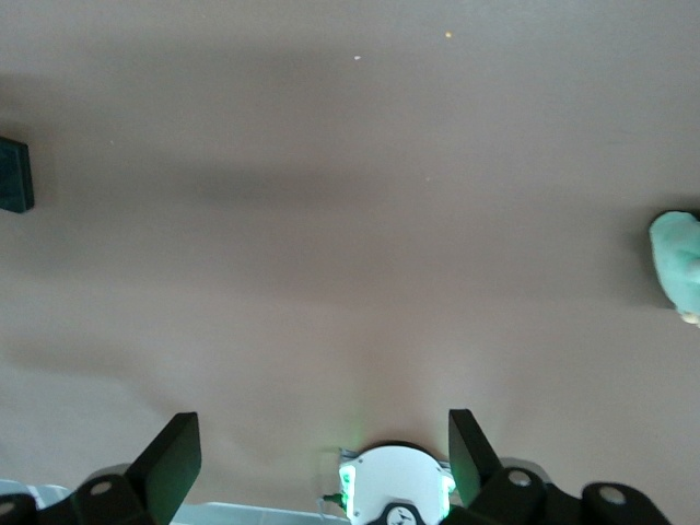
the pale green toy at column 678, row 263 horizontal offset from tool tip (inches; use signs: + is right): 12.7
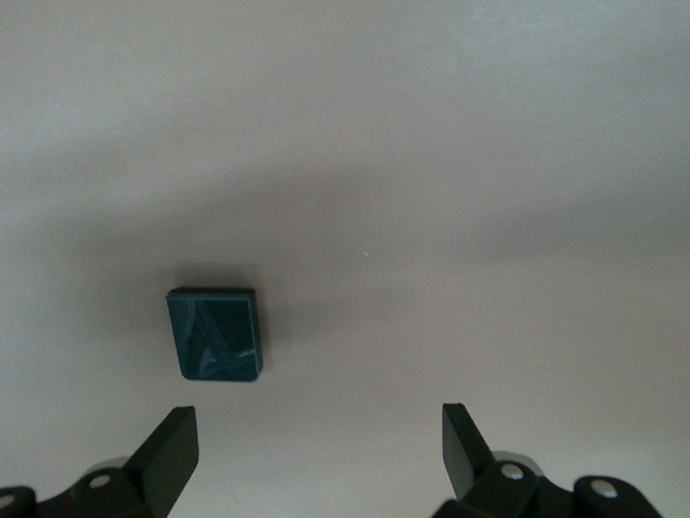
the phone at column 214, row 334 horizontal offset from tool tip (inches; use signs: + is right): -3.9
